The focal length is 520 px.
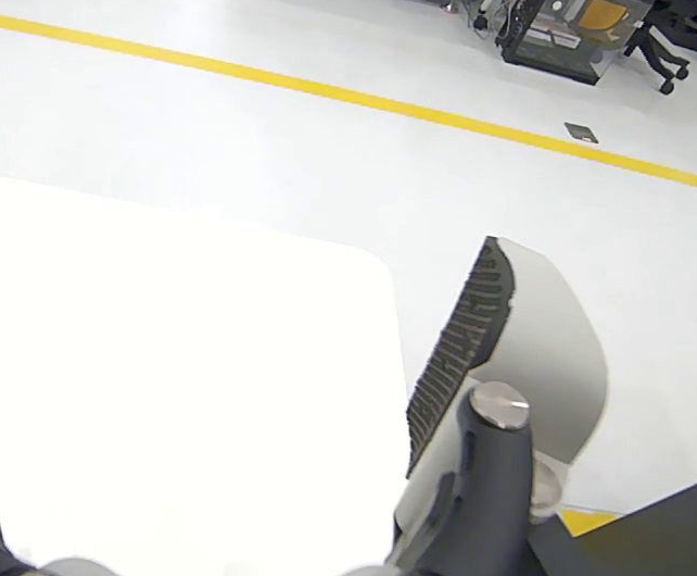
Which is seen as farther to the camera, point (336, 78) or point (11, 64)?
point (336, 78)

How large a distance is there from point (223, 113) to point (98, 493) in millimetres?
1570

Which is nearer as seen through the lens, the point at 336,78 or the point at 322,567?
the point at 322,567

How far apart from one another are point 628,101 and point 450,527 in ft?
9.916

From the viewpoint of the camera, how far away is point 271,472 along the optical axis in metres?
0.315

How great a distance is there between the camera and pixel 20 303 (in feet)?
1.068

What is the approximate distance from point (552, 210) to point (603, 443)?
81.0 cm

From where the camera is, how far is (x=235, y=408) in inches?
13.08

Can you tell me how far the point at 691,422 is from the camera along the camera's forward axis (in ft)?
4.726

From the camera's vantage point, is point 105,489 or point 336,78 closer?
point 105,489

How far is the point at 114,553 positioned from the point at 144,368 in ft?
0.366

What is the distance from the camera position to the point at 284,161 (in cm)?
158.9

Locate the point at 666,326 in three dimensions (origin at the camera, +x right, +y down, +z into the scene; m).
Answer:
(0.880, 0.113, 1.640)

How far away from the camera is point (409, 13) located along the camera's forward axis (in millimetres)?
2640

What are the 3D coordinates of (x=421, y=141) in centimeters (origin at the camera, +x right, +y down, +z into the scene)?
(24.0, -50.0, 188.4)

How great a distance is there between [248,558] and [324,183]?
1371 mm

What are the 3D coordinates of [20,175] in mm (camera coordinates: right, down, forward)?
(-877, -293, 1238)

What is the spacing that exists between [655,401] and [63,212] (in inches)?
58.30

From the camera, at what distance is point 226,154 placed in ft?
5.016

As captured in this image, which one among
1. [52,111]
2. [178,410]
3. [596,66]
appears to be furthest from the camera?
[596,66]

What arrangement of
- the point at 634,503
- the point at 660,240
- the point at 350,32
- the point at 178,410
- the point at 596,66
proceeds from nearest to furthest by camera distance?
1. the point at 178,410
2. the point at 634,503
3. the point at 660,240
4. the point at 350,32
5. the point at 596,66

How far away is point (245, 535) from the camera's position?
0.944 feet

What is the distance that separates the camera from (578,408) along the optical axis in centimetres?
9.7
